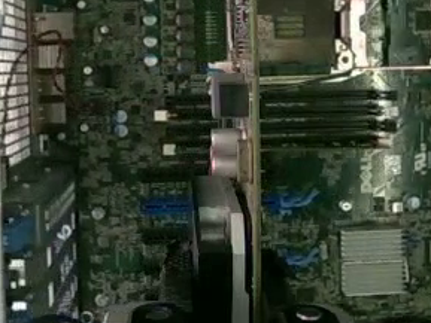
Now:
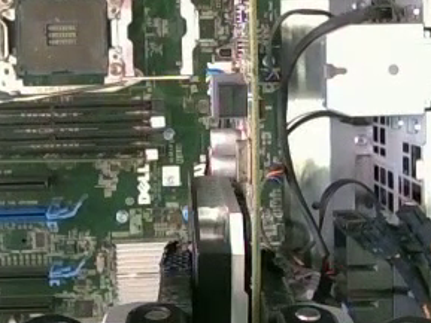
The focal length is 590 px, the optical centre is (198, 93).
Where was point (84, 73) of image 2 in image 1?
[310, 64]
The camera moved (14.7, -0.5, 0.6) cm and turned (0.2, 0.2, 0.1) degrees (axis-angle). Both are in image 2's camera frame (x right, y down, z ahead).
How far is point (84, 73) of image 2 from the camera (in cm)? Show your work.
Match in image 1: (310, 64)
Lens distortion: small
Without the rotation = (310, 64) rotated by (-0.2, -0.2, -0.1) degrees = (308, 66)
Disparity in x = 308 - 84 = 224 px
Pixels from centre = 308 - 198 = 110 px
Depth = (focal length × move right - pixels from centre × move ahead) / disparity = (590 × 14.7 - 110 × 0.6) / 224 = (8673 - 66) / 224 = 8607 / 224 = 38.4 cm
